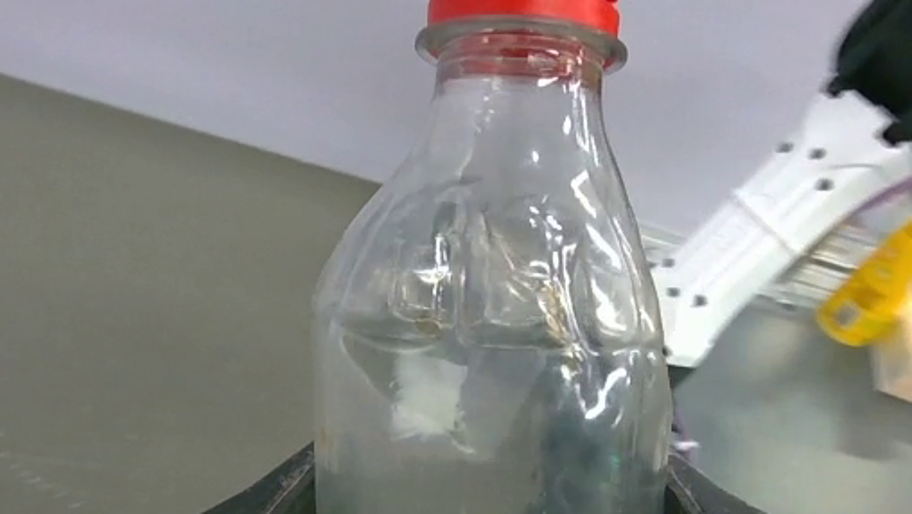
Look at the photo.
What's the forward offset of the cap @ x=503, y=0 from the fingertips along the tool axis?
1.5 centimetres
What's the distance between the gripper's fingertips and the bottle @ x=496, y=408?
6.1 centimetres
